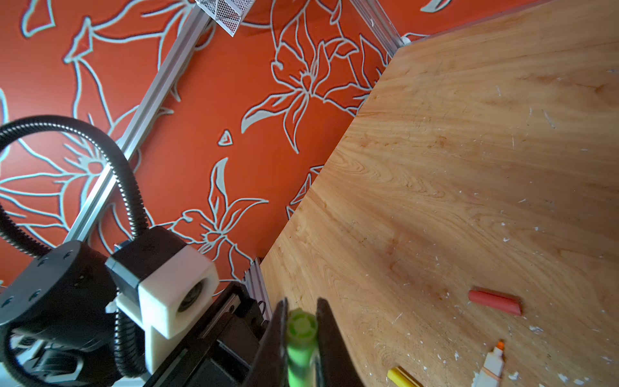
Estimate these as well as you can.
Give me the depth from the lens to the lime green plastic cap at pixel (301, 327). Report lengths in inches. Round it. 3 in
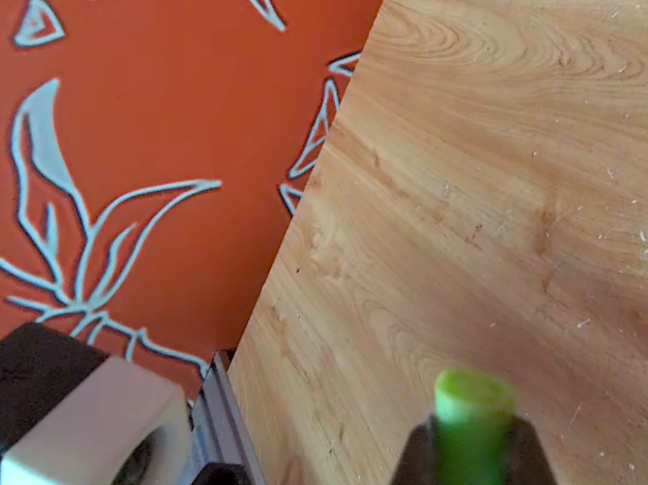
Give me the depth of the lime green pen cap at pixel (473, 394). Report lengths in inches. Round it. 4 in
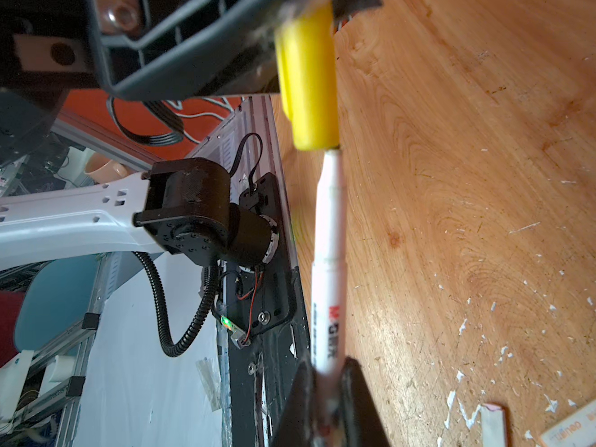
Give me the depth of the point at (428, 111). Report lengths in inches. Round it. 12 in
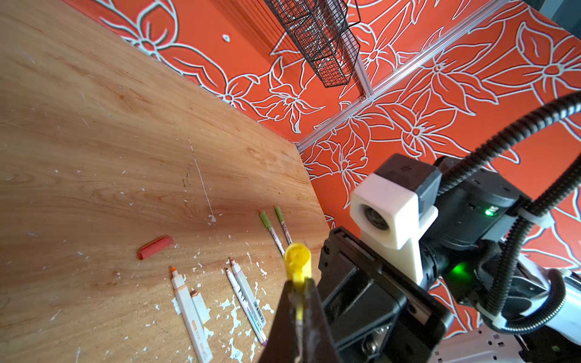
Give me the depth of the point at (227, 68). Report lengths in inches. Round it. 23 in
